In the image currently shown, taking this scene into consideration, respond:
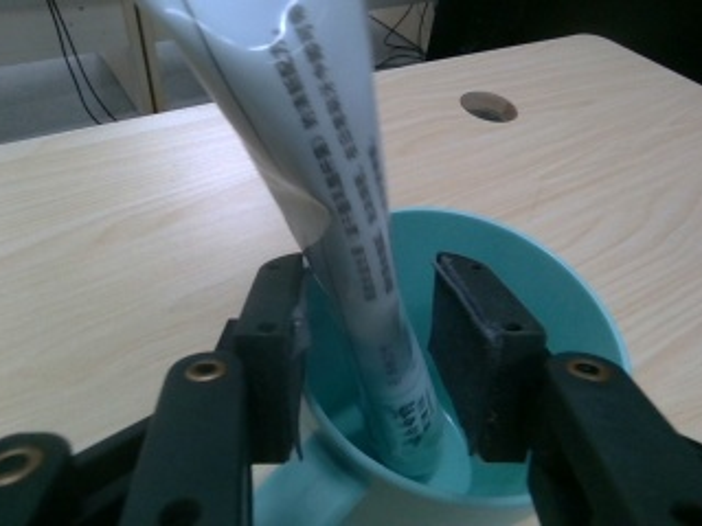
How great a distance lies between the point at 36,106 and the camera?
1340 mm

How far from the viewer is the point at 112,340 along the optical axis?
215mm

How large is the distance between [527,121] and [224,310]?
0.30 m

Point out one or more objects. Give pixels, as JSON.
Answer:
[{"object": "tube", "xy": [341, 207]}]

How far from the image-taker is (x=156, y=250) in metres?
0.26

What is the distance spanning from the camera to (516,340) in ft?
0.25

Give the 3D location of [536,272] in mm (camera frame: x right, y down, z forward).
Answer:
(50, 3, 133)

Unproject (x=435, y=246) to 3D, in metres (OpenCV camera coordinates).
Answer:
(0.026, -0.005, 0.148)

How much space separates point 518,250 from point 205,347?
149 mm

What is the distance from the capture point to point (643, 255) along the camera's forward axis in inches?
12.10

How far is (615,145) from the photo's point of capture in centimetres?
39.6

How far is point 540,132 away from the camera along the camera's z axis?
1.289 feet

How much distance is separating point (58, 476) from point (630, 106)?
0.52m

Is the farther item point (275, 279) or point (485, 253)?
point (485, 253)

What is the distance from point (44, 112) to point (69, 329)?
1.42 meters

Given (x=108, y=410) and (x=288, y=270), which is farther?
(x=108, y=410)

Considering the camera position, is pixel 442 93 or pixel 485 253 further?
pixel 442 93

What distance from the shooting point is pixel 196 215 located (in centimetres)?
27.7
